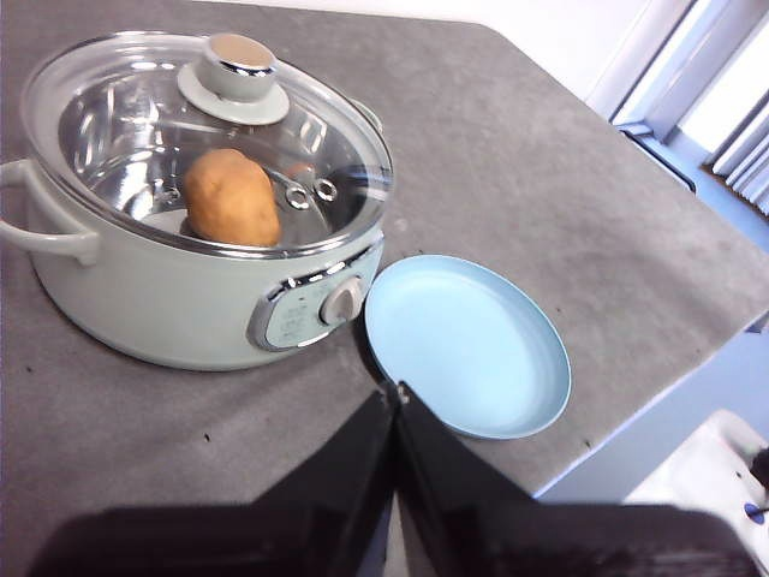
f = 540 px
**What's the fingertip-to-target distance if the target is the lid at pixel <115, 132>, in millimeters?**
roughly 363 mm

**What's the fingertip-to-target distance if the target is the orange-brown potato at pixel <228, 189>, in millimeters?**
roughly 288 mm

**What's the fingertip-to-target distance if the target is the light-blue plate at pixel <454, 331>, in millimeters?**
roughly 375 mm

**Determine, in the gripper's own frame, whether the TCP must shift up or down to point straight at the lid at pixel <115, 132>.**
up

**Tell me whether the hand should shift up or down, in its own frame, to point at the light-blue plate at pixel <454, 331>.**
down

